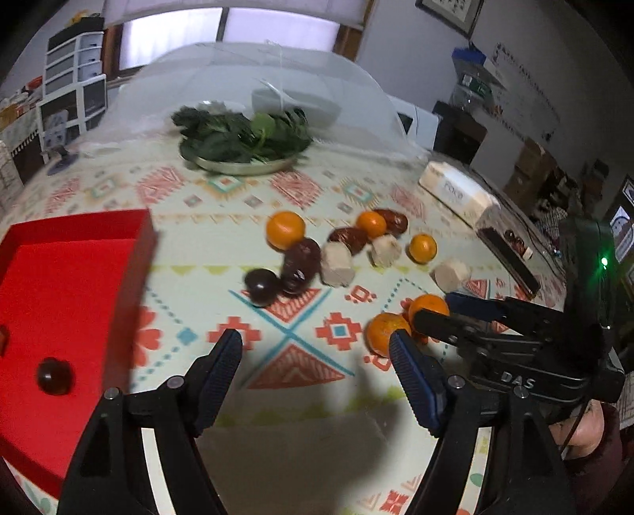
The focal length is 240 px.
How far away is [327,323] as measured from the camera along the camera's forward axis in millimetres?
185

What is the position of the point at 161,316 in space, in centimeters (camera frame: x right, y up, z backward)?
(-11.4, -3.6, -15.2)

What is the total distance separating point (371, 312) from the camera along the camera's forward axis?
0.661ft

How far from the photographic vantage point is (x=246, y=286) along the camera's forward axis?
6.78 inches

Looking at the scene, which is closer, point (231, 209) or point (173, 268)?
point (173, 268)

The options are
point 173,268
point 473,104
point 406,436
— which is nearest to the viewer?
point 406,436

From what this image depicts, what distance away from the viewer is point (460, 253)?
0.304 m

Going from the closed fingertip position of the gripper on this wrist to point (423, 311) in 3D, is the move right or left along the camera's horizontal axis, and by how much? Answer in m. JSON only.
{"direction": "right", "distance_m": 0.077}

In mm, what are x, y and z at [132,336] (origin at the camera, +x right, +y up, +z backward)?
(-129, -48, -130)

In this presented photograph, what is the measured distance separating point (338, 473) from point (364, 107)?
55.7 centimetres

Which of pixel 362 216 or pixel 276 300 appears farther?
pixel 362 216

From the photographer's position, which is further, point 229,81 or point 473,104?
point 473,104

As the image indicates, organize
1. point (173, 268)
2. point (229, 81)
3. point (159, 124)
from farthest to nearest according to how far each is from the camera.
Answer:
1. point (229, 81)
2. point (159, 124)
3. point (173, 268)

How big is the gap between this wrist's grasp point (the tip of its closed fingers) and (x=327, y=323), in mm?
56

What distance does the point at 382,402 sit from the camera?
15.0 centimetres

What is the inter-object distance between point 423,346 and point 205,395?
7.13 inches

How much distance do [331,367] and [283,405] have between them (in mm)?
44

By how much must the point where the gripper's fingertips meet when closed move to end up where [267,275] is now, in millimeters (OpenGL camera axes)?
(-35, 28, -43)

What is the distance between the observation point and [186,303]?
0.542 ft

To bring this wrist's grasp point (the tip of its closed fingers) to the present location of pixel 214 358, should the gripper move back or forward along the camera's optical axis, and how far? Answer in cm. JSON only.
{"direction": "back", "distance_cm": 4.8}

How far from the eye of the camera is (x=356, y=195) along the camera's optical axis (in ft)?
1.082

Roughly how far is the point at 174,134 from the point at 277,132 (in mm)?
228

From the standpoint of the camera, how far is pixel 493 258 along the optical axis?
329 mm

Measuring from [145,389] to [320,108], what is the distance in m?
0.453

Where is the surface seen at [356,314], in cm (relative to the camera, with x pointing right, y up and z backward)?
(3.4, -3.9, -19.7)

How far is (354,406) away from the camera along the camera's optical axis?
0.145 meters

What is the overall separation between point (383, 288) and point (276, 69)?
489mm
